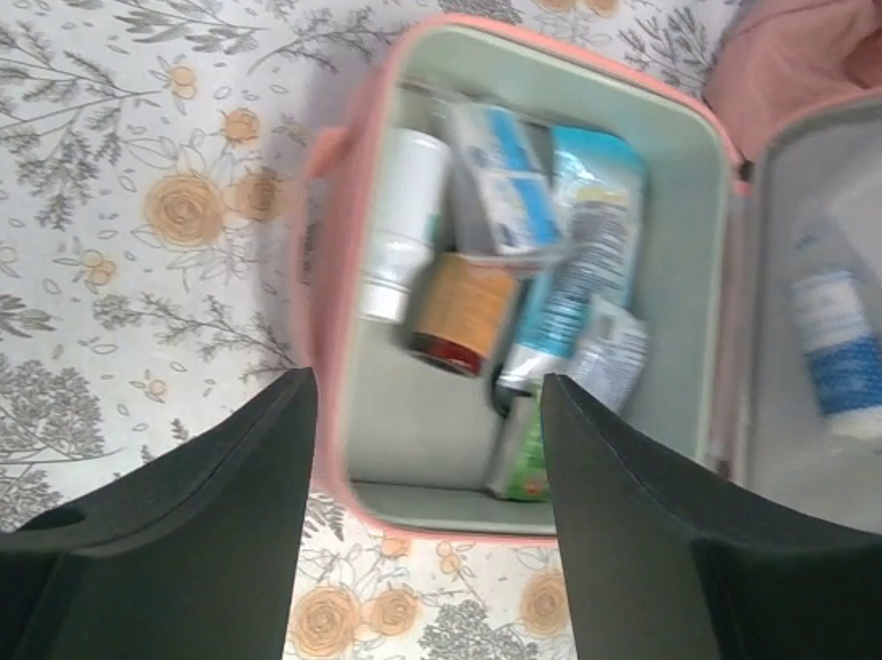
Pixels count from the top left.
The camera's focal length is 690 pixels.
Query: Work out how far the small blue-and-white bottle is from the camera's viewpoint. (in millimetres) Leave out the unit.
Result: 336
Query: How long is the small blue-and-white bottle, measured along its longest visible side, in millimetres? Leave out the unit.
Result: 83
